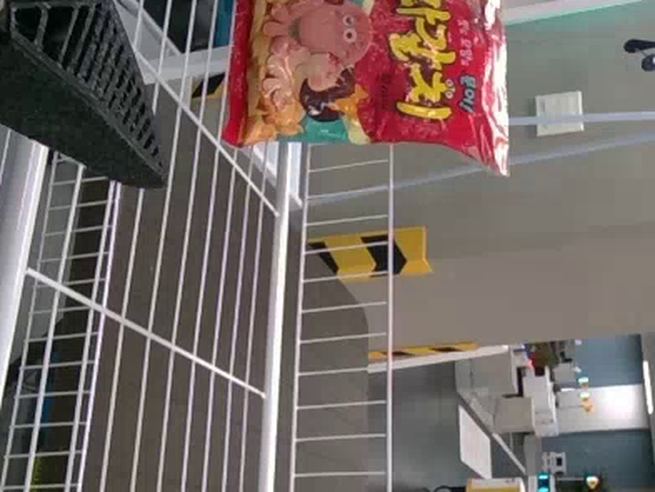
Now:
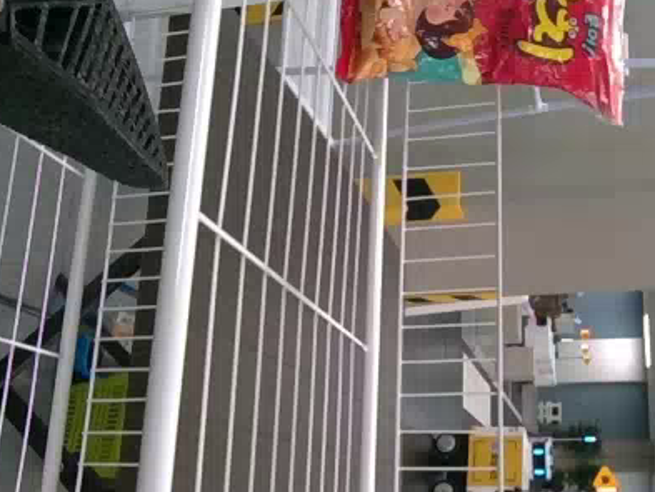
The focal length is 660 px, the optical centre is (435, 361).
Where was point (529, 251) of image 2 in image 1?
[524, 298]
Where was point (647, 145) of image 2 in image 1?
[635, 191]
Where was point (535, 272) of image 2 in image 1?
[531, 320]
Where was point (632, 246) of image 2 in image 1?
[626, 290]
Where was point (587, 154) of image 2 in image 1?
[576, 201]
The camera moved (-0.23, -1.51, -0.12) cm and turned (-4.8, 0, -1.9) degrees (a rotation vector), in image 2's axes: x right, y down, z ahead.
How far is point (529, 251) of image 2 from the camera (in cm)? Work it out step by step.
In image 1: (524, 298)
Lens distortion: small
With the camera's turn undone = (524, 298) rotated by (4.8, 0, 1.9) degrees = (528, 245)
Shift in y = 245 - 251 = -6 px, too small to triangulate
Depth ≈ 193.2 cm
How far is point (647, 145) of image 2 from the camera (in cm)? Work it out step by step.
In image 1: (635, 191)
Lens distortion: small
With the camera's turn undone = (635, 191) rotated by (4.8, 0, 1.9) degrees = (647, 138)
Shift in y = 138 - 145 = -7 px, too small to triangulate
Depth ≈ 155.6 cm
